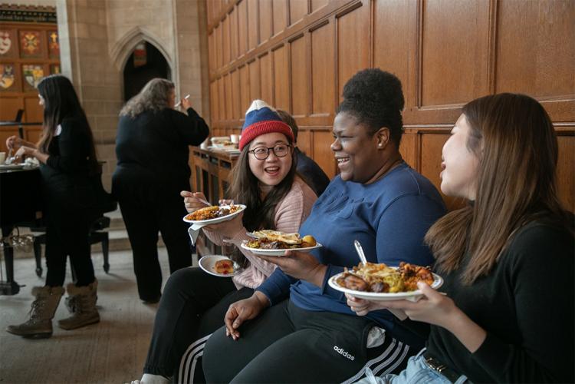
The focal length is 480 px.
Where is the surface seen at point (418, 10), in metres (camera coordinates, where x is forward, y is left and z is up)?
(2.21, -0.60, 0.84)

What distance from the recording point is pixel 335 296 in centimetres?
143

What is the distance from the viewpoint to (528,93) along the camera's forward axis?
1.60 m

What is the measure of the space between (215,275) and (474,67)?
1318 millimetres

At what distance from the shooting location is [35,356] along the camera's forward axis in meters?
2.92

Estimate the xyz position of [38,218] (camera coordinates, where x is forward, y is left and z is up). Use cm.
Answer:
(326, 170, -18)

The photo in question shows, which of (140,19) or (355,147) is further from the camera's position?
(140,19)

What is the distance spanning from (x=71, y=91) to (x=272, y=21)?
6.98ft

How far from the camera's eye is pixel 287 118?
249 cm

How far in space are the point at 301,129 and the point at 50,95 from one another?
72.3 inches

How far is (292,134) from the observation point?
2.12 m

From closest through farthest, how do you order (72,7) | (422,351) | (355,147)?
(422,351) → (355,147) → (72,7)

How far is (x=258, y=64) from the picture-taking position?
17.0 feet

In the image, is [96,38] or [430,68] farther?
[96,38]

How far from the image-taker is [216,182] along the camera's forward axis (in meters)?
4.83

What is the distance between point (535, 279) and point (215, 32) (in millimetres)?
7235

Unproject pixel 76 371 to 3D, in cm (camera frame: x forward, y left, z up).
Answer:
(275, 121, -103)

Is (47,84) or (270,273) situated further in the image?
(47,84)

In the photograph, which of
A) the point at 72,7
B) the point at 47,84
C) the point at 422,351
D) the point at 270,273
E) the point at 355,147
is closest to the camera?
the point at 422,351

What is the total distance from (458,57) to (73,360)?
2.68 m

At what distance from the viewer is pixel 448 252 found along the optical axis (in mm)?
1204

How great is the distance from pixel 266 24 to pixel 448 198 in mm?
3415

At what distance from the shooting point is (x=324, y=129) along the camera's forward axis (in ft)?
11.4
